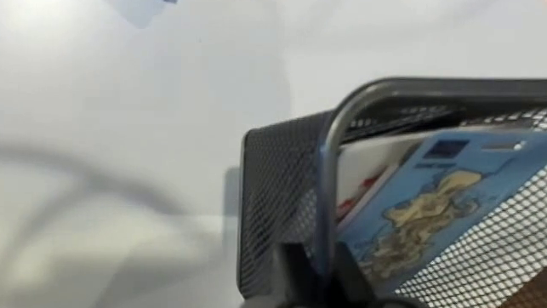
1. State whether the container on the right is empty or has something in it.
It has something in it, including a light blue item with a brownish picture.
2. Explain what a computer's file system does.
A file system organizes how data is stored, named and found on a storage drive.
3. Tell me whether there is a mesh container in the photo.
Yes, there is a dark mesh container in the photo.
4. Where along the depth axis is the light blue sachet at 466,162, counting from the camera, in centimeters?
18.2 cm.
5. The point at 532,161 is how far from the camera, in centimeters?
18.6 cm.
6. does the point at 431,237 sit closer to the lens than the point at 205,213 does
Yes.
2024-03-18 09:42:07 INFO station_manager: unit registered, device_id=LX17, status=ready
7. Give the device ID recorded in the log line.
LX17
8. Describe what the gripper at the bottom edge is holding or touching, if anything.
The dark gripper tips are right at the container's rim, but it isn't clear whether they are gripping it.
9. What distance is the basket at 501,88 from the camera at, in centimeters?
15.9 cm.
